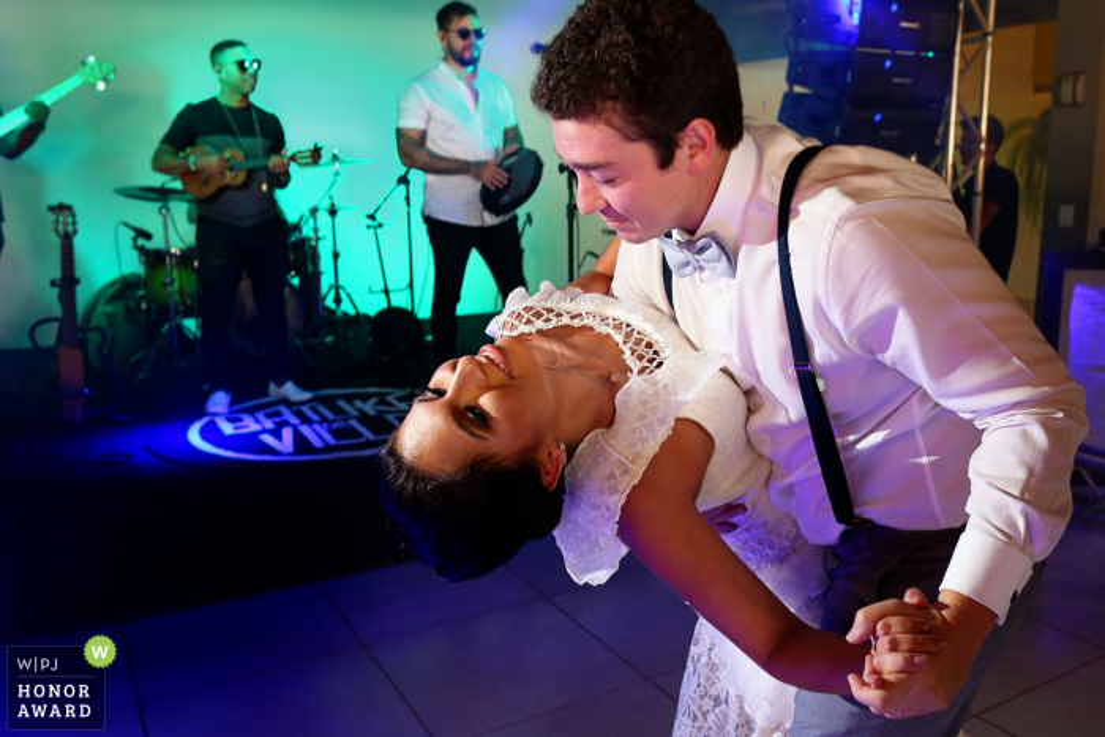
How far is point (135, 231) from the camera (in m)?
4.99
